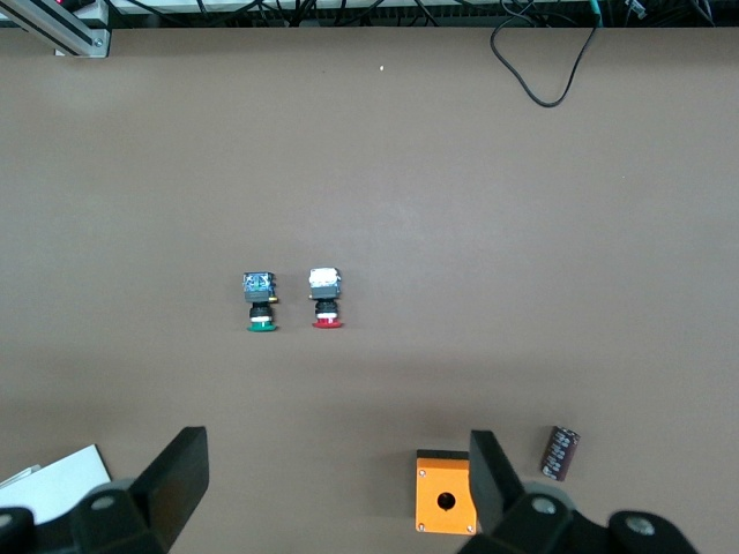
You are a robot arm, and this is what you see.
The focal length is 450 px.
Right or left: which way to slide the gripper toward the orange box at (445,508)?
right
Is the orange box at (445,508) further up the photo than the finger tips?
no
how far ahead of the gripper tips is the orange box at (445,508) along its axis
345 mm
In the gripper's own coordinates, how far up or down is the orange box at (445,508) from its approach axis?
260 mm down
